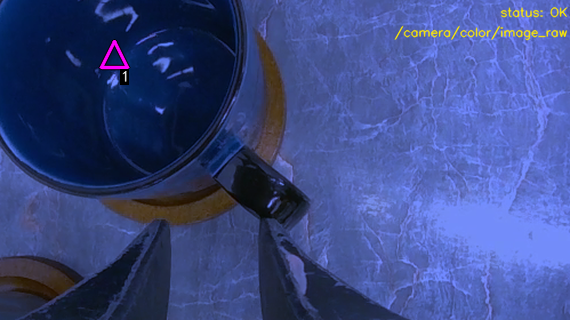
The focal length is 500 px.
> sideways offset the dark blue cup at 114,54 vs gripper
4.1 cm to the left
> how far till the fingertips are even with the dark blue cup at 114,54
about 8.9 cm
